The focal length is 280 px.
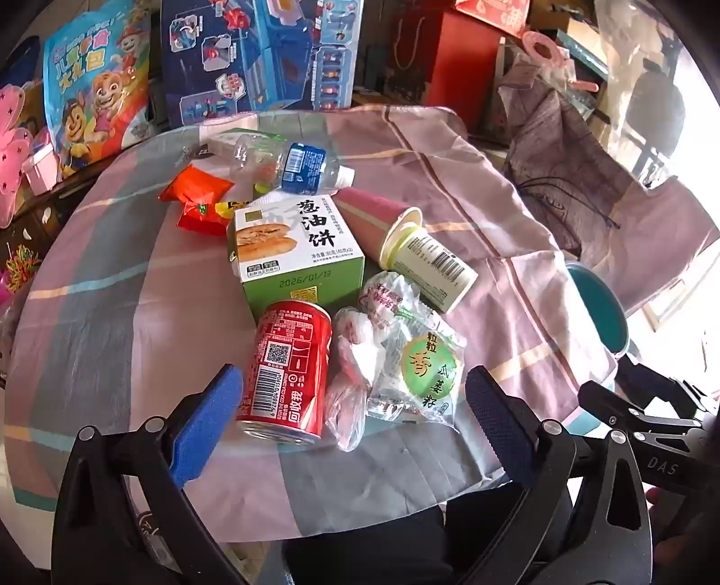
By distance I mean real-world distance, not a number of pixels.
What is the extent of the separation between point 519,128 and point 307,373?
76.3 cm

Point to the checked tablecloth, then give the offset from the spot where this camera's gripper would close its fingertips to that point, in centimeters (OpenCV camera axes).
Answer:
[134,288], offset (-24.5, -3.9, 11.1)

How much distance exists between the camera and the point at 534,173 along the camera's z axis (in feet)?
1.894

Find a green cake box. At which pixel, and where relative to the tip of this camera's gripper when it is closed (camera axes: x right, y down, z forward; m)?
(293, 251), offset (-0.045, -0.066, 0.079)

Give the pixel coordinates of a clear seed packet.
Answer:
[418,365]

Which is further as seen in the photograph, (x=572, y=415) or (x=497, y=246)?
(x=497, y=246)

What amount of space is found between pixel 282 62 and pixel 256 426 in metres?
0.618

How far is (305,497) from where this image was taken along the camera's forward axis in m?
0.147

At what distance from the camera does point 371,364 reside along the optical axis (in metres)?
0.194

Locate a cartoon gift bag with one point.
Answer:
(96, 85)

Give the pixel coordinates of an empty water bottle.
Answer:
(293, 164)

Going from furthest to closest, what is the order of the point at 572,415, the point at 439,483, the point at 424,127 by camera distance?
1. the point at 424,127
2. the point at 572,415
3. the point at 439,483

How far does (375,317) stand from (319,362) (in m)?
0.065

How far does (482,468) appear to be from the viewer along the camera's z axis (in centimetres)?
16.6

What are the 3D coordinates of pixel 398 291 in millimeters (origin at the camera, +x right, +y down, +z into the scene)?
(40, 0, 235)

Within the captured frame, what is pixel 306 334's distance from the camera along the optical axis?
18.3 centimetres

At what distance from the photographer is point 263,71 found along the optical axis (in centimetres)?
41.4

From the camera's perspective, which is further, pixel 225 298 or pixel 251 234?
pixel 225 298

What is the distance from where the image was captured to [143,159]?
0.431 meters

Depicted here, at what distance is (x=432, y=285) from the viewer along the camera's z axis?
0.249 metres

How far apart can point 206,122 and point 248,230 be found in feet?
1.502

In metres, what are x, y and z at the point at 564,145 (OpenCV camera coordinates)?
(0.595, -0.410, 0.518)

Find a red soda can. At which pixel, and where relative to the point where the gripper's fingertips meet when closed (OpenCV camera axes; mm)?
(285, 373), offset (-41, 16, 35)
